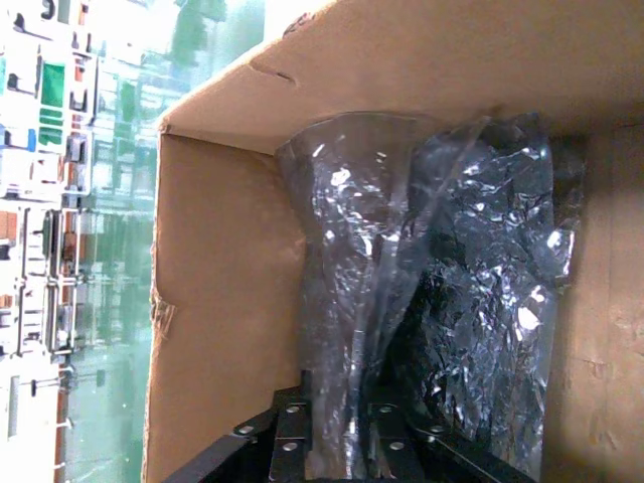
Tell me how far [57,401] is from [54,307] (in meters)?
1.569

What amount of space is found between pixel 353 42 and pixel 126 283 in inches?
165.53

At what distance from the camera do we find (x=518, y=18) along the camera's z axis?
0.113 meters

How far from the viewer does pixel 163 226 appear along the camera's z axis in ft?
0.759

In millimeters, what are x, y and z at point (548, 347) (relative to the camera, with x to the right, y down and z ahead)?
(109, 51, 185)

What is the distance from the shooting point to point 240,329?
0.869ft

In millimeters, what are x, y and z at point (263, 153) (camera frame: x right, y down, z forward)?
(-39, -59, 272)

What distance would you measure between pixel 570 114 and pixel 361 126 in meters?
0.092

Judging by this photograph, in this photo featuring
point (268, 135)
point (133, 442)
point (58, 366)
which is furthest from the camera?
point (58, 366)

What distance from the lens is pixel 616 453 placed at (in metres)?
0.180

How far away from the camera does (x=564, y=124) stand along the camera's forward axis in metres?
0.184

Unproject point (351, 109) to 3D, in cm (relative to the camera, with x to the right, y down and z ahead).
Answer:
(1.5, -6.2, 18.8)

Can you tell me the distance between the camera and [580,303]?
195 millimetres

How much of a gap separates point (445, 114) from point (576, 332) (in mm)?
126

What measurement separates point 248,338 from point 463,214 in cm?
16.0

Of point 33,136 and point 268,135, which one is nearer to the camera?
point 268,135

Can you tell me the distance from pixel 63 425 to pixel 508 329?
24.269 ft

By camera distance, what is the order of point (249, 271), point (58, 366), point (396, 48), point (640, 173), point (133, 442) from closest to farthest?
1. point (396, 48)
2. point (640, 173)
3. point (249, 271)
4. point (133, 442)
5. point (58, 366)

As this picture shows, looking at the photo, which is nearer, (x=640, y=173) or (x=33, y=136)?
(x=640, y=173)

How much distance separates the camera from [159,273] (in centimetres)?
23.1

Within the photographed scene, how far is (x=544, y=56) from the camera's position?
13.0 cm

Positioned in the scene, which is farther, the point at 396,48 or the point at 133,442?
the point at 133,442

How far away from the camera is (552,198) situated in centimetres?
20.0
